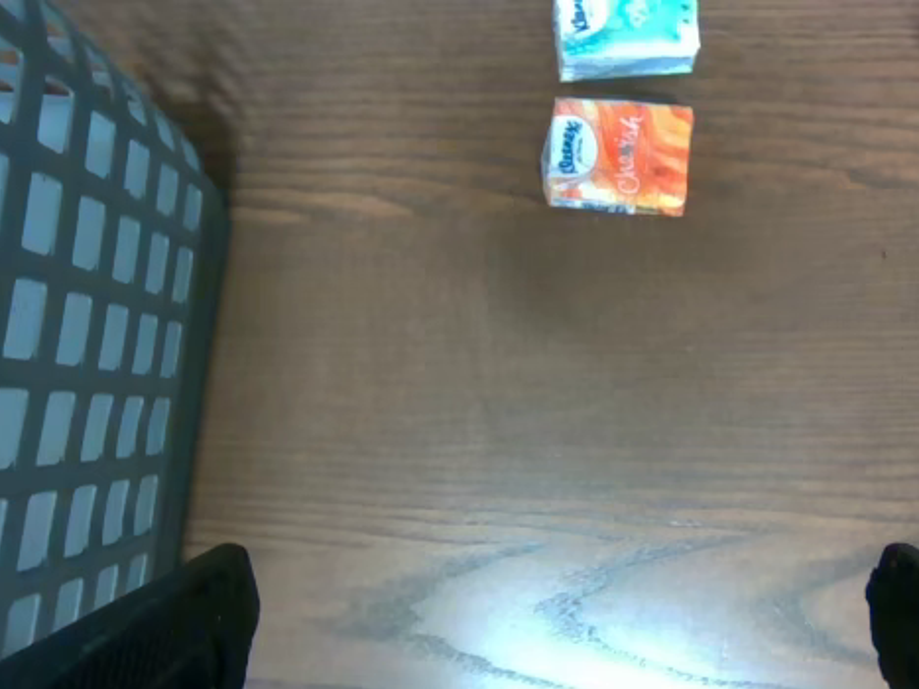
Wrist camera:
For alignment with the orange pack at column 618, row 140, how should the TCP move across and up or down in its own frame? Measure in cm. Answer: right by 3.2 cm, up by 2.7 cm
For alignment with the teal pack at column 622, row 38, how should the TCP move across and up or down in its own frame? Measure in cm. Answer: right by 3.5 cm, up by 7.5 cm
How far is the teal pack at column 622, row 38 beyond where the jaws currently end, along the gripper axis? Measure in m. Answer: 0.301 m
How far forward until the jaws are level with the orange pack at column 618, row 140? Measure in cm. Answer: 27.3 cm
